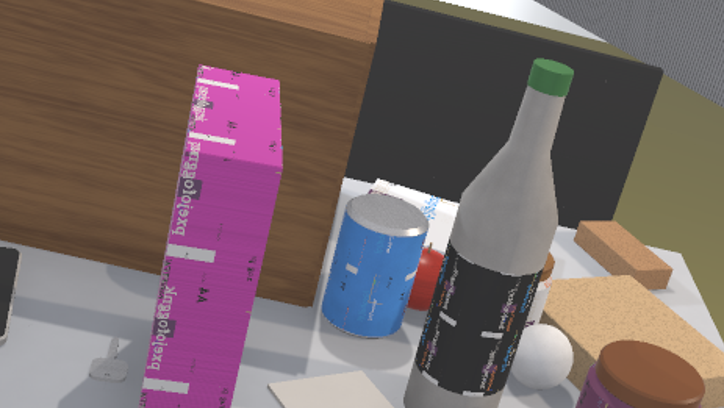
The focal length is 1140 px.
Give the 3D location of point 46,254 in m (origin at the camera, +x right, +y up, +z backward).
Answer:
(-0.273, -0.043, -1.015)

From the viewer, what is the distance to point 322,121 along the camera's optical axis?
0.956 m

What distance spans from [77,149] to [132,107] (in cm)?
6.2

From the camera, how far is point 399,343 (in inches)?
39.73

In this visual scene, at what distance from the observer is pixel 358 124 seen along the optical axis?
65.40 inches

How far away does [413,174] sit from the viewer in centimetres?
169.0

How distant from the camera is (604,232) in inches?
50.12

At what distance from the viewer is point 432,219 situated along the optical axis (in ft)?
3.953

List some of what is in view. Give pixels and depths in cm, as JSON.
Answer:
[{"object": "can", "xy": [374, 266], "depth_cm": 96.9}, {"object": "box", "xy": [623, 254], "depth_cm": 122.9}]

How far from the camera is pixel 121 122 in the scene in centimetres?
96.8

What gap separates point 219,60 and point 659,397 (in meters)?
0.438

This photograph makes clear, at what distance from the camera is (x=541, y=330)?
0.969 m

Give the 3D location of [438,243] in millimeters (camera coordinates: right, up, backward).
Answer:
(78, -40, -1156)
